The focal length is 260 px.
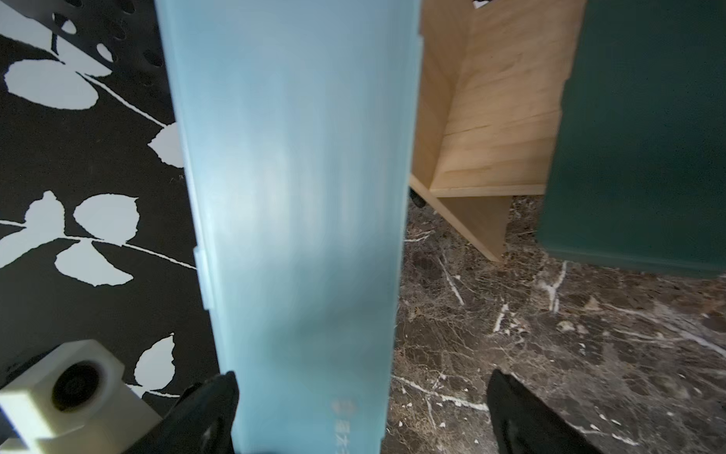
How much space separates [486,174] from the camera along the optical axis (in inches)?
8.23

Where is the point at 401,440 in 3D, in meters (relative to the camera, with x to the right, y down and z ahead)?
(0.057, 0.299, 0.383)

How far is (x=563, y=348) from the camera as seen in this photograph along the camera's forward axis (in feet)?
1.005

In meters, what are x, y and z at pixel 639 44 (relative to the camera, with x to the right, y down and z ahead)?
(0.154, -0.095, 0.152)

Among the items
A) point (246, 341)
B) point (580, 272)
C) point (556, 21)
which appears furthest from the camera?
point (580, 272)

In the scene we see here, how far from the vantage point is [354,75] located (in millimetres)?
67

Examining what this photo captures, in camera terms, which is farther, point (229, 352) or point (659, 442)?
point (659, 442)

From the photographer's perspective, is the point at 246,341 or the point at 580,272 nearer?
the point at 246,341

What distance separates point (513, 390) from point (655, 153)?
0.443 feet

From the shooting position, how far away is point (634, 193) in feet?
0.427

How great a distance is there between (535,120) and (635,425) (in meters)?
0.291

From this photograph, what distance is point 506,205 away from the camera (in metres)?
0.390

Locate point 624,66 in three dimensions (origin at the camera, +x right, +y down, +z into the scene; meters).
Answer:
(0.148, -0.085, 0.153)

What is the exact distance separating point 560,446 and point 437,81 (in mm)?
247

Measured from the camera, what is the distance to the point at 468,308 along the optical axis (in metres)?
0.391

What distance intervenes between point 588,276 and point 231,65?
1.325ft

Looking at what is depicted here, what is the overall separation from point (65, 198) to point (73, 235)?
2.05 inches

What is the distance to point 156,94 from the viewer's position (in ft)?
1.413

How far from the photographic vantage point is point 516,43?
9.29 inches

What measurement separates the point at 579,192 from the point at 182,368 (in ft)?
2.141

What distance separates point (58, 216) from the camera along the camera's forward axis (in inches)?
14.84

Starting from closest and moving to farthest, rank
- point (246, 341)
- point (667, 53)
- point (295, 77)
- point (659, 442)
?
point (295, 77) → point (246, 341) → point (667, 53) → point (659, 442)

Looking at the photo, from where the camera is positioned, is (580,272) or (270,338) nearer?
(270,338)
